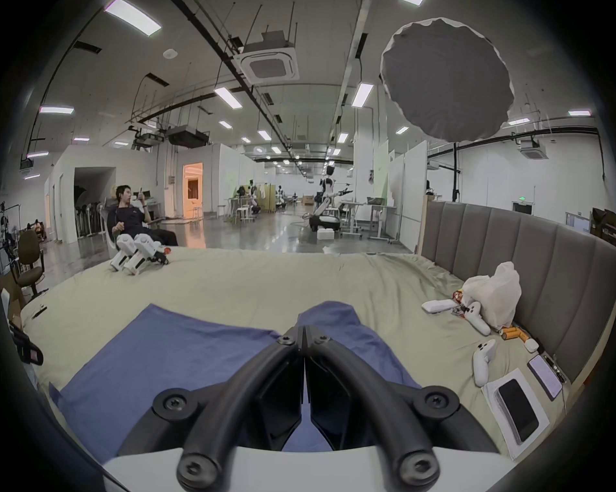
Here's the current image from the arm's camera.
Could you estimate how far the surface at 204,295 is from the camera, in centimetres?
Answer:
Approximately 53.4 centimetres.
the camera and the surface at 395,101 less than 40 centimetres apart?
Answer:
no
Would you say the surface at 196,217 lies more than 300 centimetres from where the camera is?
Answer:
yes
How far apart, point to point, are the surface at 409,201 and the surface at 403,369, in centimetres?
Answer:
About 304.9 centimetres.
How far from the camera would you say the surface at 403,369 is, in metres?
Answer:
I'd say 0.278 metres.
